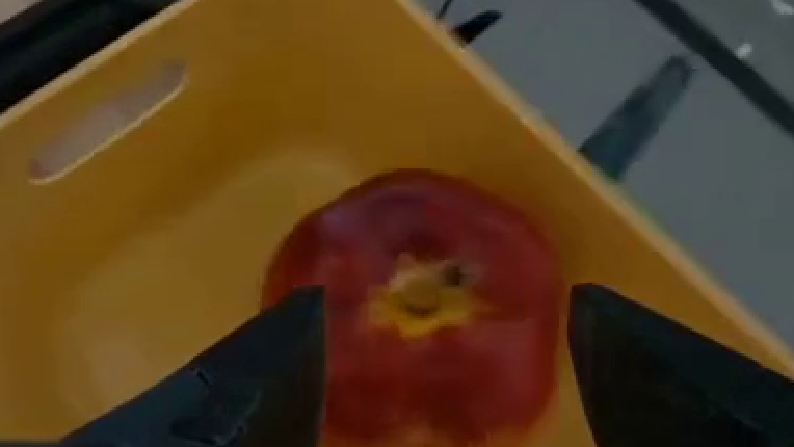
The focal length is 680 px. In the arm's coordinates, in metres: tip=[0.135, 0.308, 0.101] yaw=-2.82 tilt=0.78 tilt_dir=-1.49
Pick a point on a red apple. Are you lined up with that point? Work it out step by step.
Red apple: at (418, 342)
Spot straight below the gripper: (411, 351)
Error right in the image: about 0.001 m
Error up in the image: about 0.002 m
Image right, in the arm's axes = (cos(yaw), sin(yaw)) = (cos(-2.82), sin(-2.82)) = (-0.949, -0.316)
Image up, in the arm's axes = (-sin(yaw), cos(yaw)) = (0.316, -0.949)
Move = error right * image right + error up * image up = 0.001 * (-0.949, -0.316) + 0.002 * (0.316, -0.949) = (0.000, -0.002) m
Target = tip + move = (0.135, 0.308) + (0.000, -0.002) = (0.135, 0.306) m
Distance to move = sqrt(0.000^2 + (-0.002)^2) = 0.002 m
Lined up (within 0.02 m)? 0.002 < 0.02, so yes
